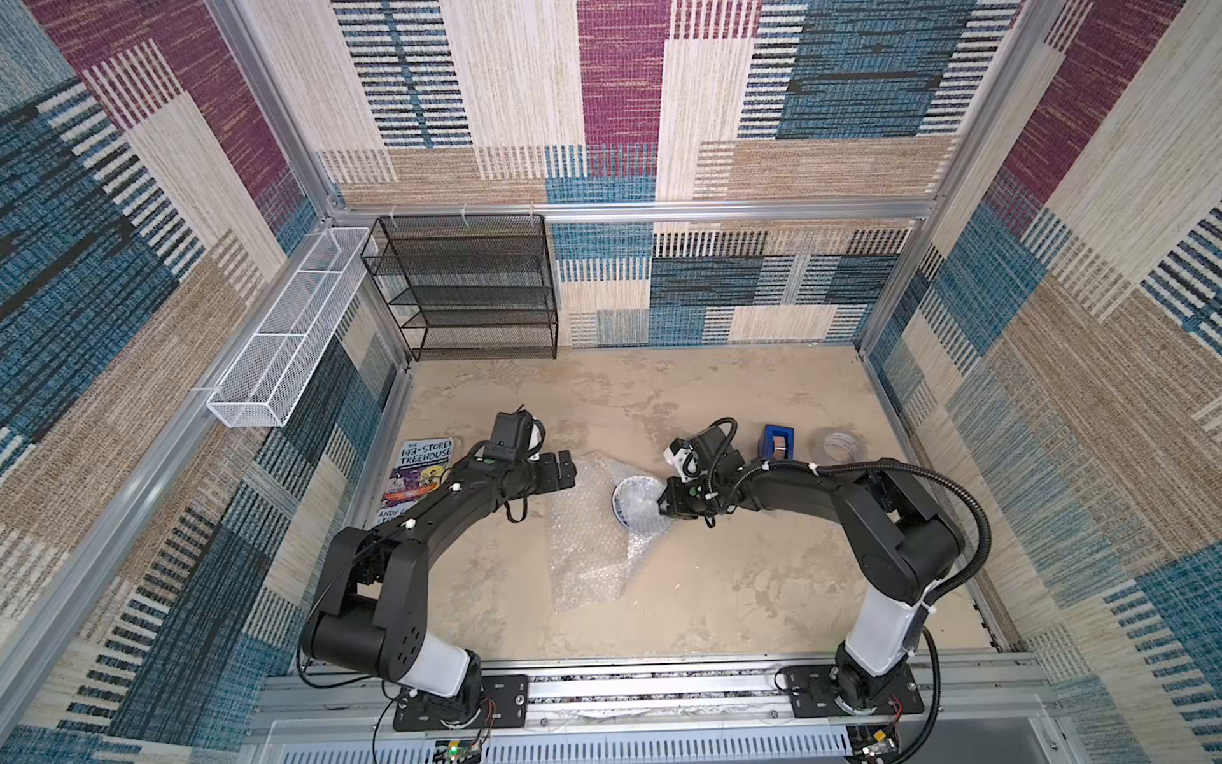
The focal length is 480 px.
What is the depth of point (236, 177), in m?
0.731
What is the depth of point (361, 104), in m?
0.807
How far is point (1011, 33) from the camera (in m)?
0.756
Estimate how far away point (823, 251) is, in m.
1.065
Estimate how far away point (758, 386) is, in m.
1.162
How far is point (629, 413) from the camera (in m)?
1.103
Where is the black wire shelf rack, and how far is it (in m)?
(457, 286), 1.121 m
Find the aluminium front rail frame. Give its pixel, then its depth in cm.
(692, 710), 74.6 cm
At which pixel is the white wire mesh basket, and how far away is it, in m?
(265, 382), 0.719 m
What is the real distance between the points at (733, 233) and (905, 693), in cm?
88.0
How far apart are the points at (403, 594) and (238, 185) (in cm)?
69.4
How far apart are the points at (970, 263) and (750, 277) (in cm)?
41.3
